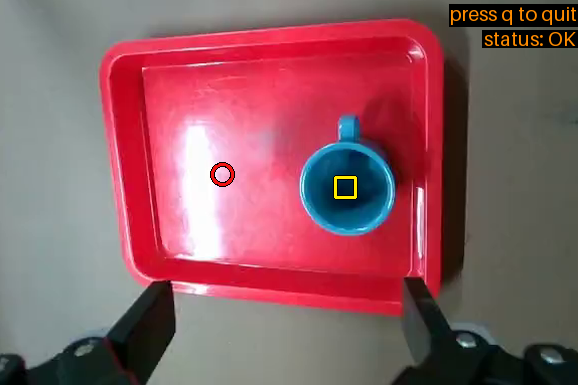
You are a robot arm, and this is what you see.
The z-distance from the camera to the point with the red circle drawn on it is 411 millimetres.
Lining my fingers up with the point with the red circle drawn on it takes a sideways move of 88 millimetres left.
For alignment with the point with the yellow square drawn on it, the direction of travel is right.
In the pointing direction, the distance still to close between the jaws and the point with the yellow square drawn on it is 217 millimetres.
